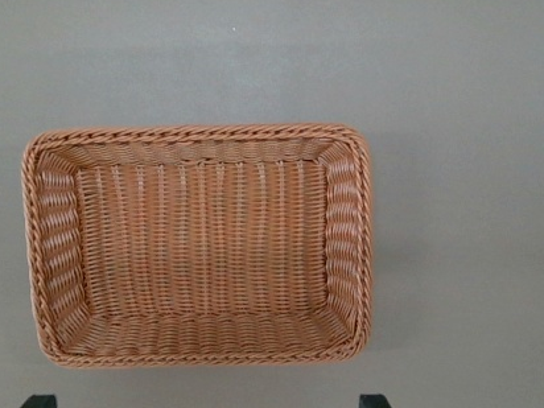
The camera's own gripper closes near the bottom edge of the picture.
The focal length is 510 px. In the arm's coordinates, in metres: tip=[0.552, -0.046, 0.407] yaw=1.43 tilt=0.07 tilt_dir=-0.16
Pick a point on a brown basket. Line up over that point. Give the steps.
Brown basket: pixel (189, 243)
Where the gripper would land: (232, 213)
Error right in the image: about -0.048 m
Error up in the image: about -0.032 m
Image right, in the arm's axes = (cos(yaw), sin(yaw)) = (cos(1.43), sin(1.43)) = (0.140, 0.990)
Image up, in the arm's axes = (-sin(yaw), cos(yaw)) = (-0.990, 0.140)
Move = error right * image right + error up * image up = -0.048 * (0.140, 0.990) + (-0.032) * (-0.990, 0.140) = (0.025, -0.052) m
Target = tip + move = (0.552, -0.046) + (0.025, -0.052) = (0.577, -0.098) m
Distance to move = sqrt(0.025^2 + (-0.052)^2) = 0.058 m
Already lined up (within 0.02 m)? 0.058 >= 0.02, so no
